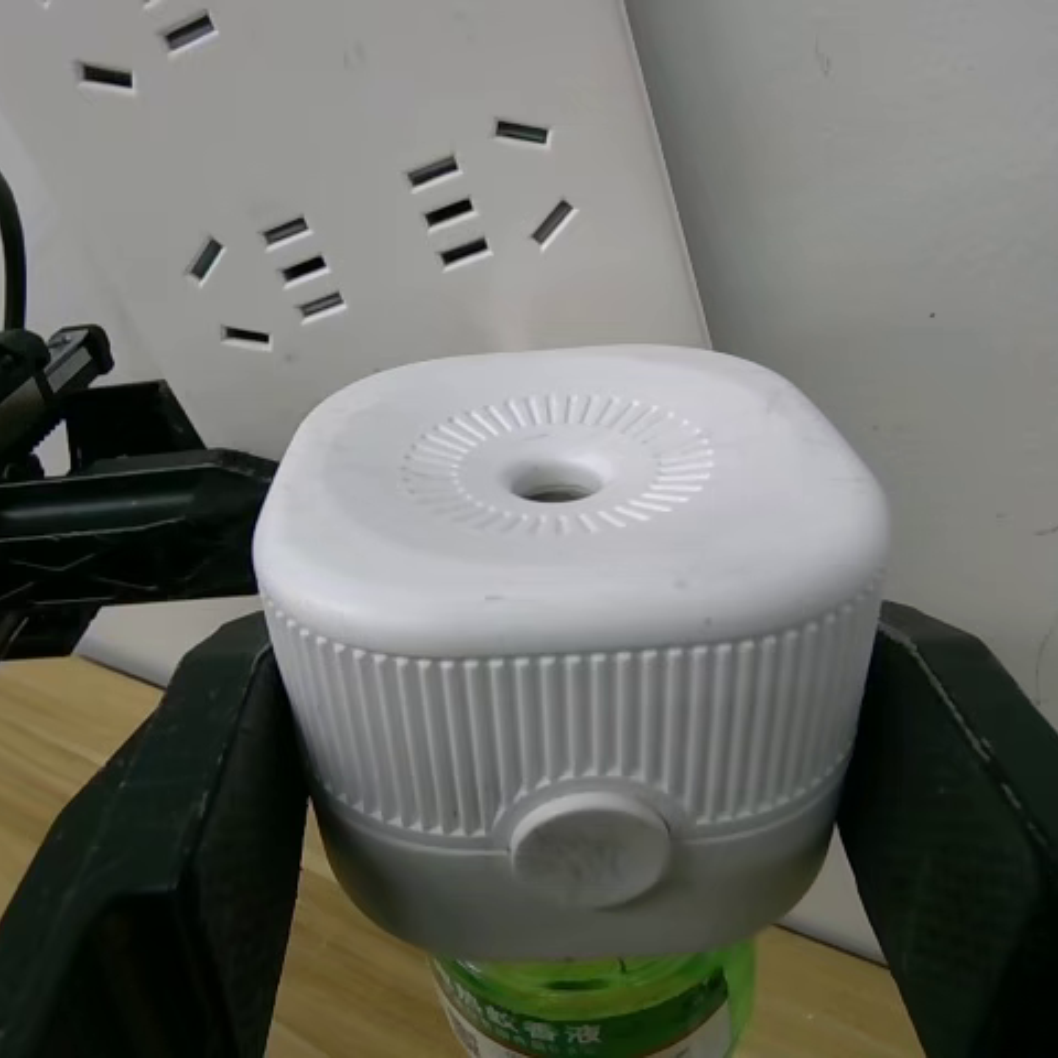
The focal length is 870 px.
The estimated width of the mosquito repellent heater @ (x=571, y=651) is 2.0 inches.
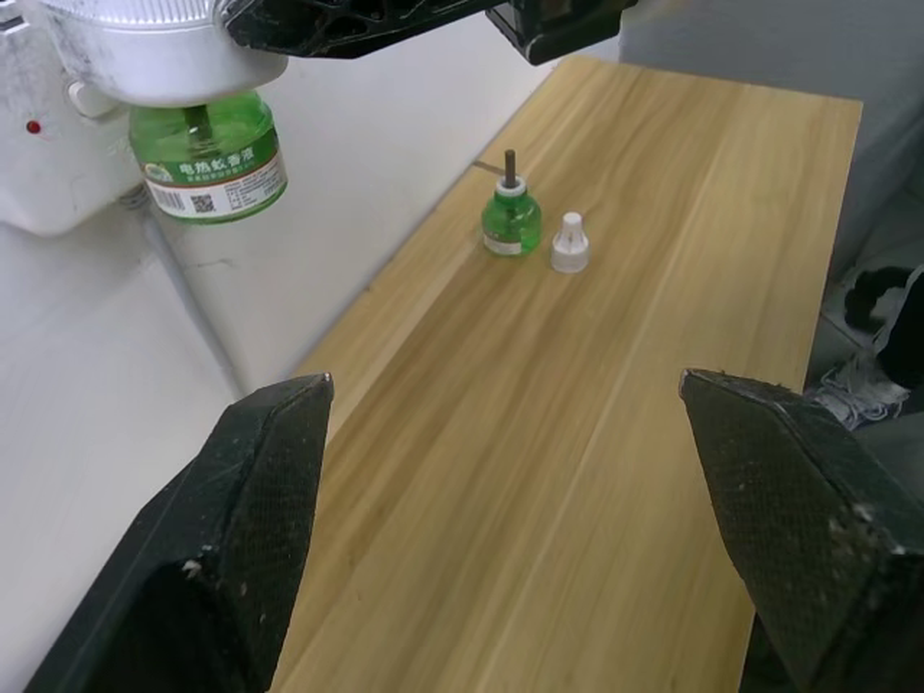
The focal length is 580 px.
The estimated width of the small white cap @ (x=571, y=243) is 1.1 inches.
